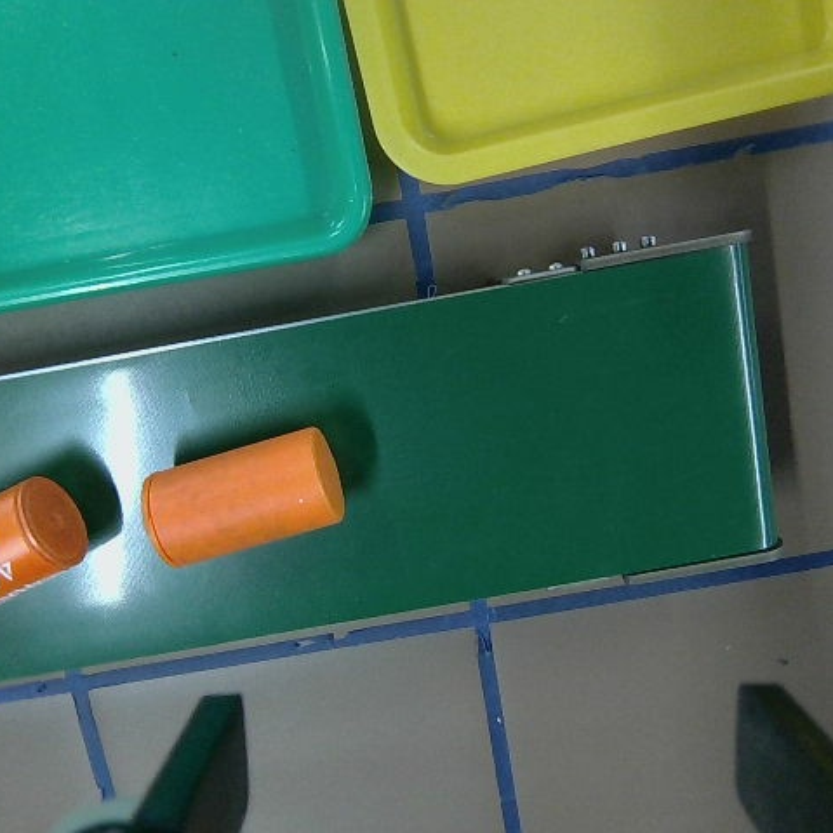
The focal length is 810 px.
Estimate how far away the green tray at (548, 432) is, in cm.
39.7
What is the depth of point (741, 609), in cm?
47.7
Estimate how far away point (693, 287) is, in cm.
37.0
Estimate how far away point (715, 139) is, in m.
0.424
